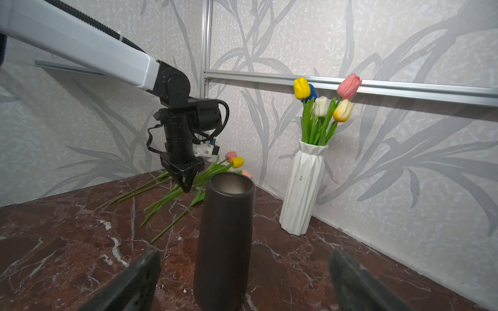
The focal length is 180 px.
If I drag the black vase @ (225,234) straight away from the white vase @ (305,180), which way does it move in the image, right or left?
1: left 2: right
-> 1
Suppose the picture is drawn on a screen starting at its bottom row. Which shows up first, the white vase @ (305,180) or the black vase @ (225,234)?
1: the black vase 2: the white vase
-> 1
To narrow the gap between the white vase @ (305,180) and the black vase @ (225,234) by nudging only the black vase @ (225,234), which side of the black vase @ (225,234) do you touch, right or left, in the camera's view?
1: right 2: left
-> 2
